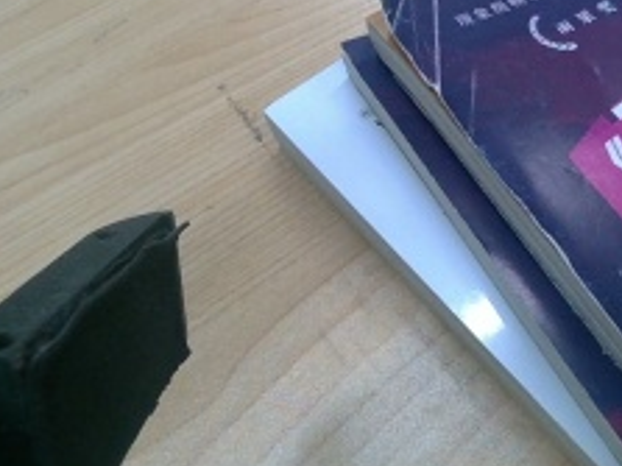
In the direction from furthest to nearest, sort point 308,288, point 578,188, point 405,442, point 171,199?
point 171,199, point 308,288, point 405,442, point 578,188

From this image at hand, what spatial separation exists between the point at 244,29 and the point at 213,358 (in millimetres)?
117

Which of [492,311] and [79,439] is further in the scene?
[492,311]

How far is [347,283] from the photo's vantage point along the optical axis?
0.517ft

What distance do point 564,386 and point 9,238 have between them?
0.159 m

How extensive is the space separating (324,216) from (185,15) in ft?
0.341

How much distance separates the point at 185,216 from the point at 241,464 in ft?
0.232

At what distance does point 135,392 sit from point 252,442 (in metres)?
0.068

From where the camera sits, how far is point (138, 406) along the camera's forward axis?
84mm

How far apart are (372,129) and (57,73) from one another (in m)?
0.125

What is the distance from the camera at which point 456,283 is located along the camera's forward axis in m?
0.132

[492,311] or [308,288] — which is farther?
[308,288]

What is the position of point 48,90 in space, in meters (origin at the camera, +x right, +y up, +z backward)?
(-0.089, 0.049, -0.218)

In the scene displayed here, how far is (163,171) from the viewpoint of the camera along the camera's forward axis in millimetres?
189

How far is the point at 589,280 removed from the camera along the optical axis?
0.106 m

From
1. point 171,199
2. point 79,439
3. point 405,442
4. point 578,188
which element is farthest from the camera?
point 171,199

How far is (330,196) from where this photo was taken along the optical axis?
0.532 ft

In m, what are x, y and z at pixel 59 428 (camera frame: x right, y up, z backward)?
(-0.026, -0.020, -0.068)

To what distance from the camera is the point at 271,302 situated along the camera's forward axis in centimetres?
16.0

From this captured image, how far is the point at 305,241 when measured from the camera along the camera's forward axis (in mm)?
167

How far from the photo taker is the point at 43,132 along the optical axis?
0.208m

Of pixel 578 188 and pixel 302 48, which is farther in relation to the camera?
pixel 302 48

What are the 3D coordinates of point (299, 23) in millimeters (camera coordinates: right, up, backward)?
(-3, 73, -208)
